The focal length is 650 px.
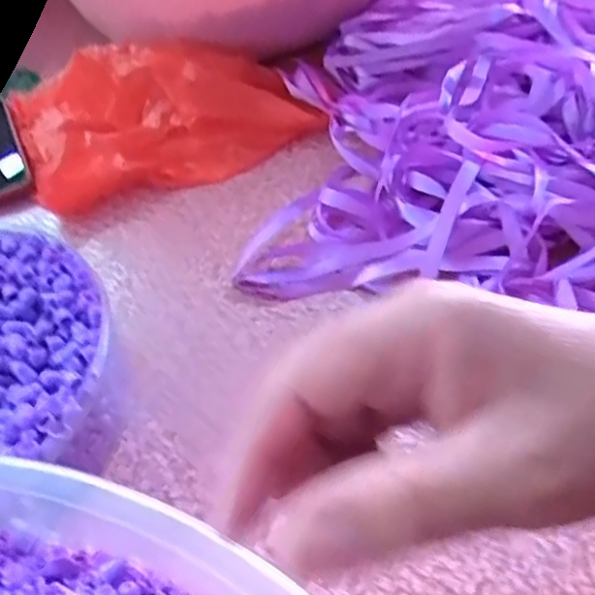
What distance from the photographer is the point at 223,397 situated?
35.1cm

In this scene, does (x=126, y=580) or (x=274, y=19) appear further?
(x=274, y=19)

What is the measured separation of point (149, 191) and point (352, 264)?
0.170 metres

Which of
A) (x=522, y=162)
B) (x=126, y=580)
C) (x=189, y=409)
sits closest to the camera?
(x=126, y=580)

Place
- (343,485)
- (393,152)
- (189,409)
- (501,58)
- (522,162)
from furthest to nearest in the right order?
(501,58) → (393,152) → (522,162) → (189,409) → (343,485)

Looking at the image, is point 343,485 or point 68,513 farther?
point 68,513

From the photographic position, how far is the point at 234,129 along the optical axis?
1.573 ft

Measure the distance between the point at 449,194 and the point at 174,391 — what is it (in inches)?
7.90

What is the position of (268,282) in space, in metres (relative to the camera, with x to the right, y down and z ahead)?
(-0.018, -0.009, 0.404)

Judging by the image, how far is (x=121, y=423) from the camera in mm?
345

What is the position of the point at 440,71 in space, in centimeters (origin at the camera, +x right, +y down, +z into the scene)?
(11.2, -17.7, 50.9)

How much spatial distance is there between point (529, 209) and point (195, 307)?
208 millimetres

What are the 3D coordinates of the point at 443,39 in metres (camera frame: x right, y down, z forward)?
(0.116, -0.205, 0.516)

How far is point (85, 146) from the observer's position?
1.534 ft

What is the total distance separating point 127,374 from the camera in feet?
1.206

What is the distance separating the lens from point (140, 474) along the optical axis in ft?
1.073

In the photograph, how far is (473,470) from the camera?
0.140 m

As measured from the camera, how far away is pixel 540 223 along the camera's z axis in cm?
37.5

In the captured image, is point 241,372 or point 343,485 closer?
point 343,485

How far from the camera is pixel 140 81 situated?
0.513 meters

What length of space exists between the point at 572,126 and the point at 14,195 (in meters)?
0.392

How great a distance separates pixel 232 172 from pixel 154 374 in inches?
7.33

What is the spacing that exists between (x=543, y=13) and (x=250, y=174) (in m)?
0.265
